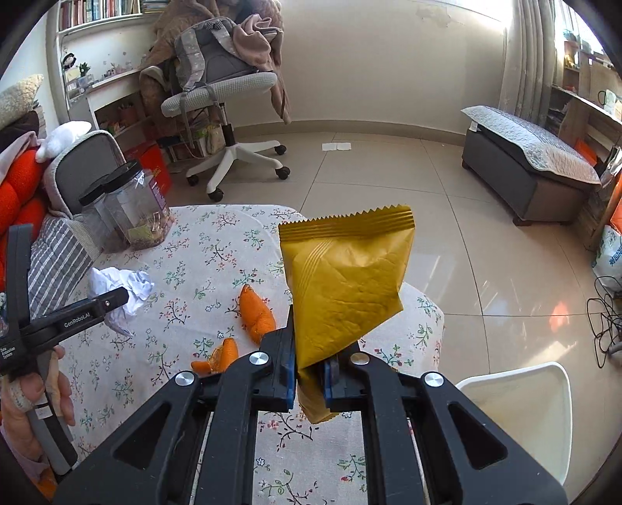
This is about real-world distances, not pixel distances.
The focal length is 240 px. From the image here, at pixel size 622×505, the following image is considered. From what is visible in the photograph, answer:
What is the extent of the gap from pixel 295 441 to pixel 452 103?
5.873 ft

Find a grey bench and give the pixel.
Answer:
(524, 171)

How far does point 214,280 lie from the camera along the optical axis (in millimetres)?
325

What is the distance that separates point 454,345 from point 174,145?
1906 millimetres

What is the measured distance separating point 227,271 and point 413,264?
524 mm

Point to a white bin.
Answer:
(517,411)

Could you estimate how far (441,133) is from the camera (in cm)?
131.1

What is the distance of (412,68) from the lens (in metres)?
1.066

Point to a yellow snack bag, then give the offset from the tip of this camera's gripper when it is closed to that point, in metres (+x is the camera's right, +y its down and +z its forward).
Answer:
[346, 283], offset (0.011, -0.026, -0.047)

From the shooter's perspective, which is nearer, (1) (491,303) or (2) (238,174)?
(1) (491,303)

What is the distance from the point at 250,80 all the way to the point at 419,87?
110.9 cm

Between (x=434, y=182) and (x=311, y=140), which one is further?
(x=311, y=140)

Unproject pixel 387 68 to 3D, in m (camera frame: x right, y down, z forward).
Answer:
(0.476, -1.168, 1.117)

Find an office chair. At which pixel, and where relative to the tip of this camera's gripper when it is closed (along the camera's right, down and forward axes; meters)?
(221, 89), offset (-0.323, -0.625, 0.537)

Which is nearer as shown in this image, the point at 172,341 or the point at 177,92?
the point at 172,341

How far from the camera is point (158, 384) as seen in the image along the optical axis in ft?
0.707

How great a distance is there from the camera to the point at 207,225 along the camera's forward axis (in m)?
0.422

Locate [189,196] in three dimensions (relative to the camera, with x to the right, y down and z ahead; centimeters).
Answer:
(-61.0, -28.8, 107.0)

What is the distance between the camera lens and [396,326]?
247 millimetres

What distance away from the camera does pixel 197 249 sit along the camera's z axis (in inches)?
14.82

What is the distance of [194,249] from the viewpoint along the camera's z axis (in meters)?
0.379
